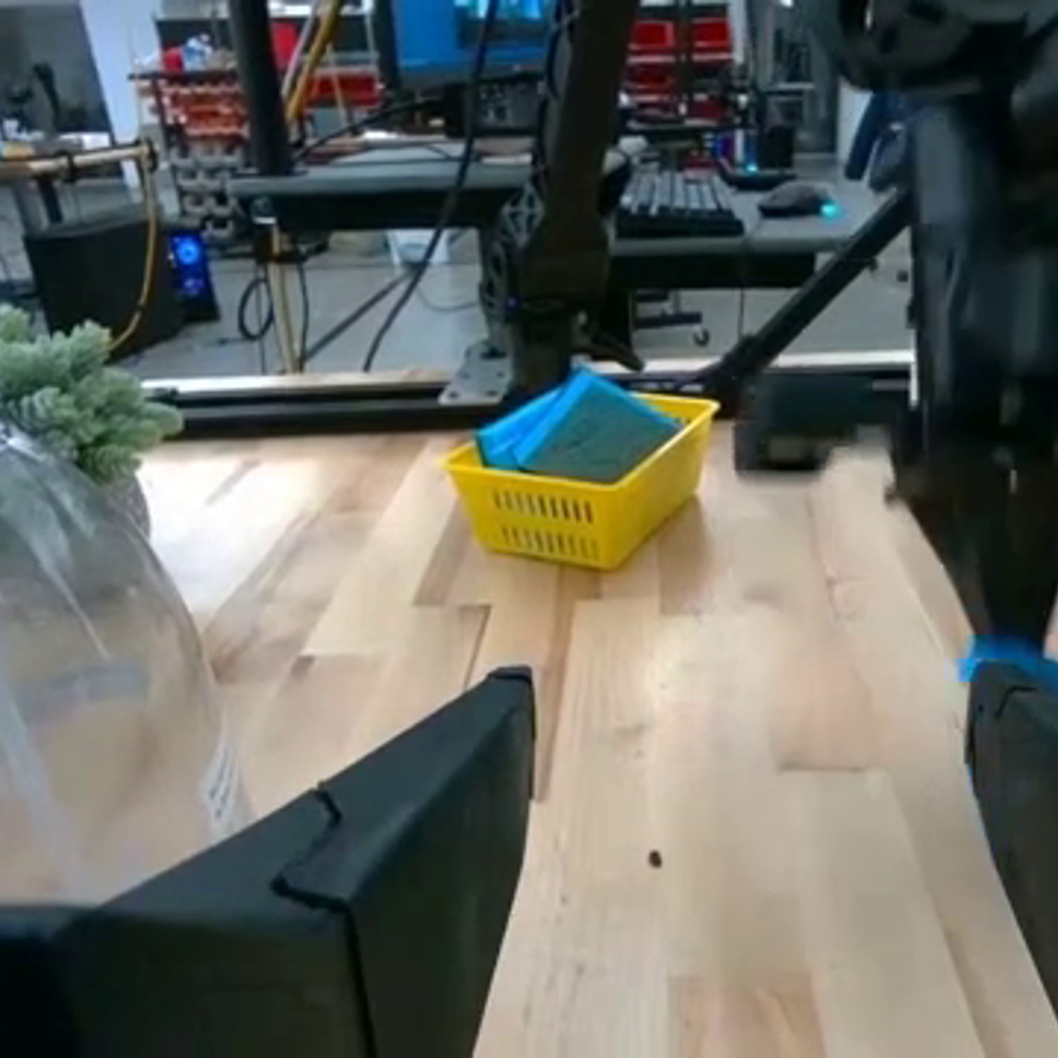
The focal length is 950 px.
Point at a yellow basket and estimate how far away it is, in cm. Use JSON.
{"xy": [580, 524], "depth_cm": 52.6}
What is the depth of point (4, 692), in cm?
16.7
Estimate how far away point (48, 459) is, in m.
0.18
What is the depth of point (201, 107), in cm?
518.3
